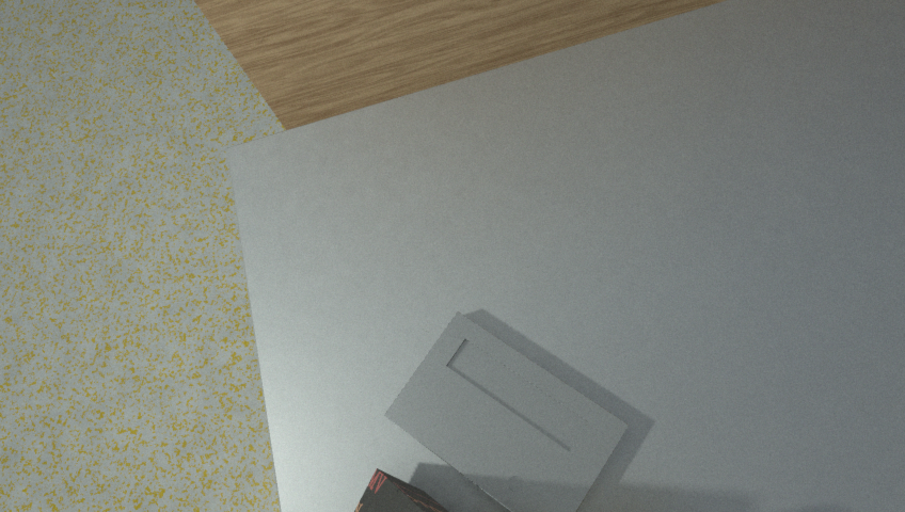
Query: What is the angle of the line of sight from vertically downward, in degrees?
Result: 21°
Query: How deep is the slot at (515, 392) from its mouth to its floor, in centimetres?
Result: 0.4 cm
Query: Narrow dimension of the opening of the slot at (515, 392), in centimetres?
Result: 2.6 cm
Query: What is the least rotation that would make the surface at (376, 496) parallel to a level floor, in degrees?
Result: 54°
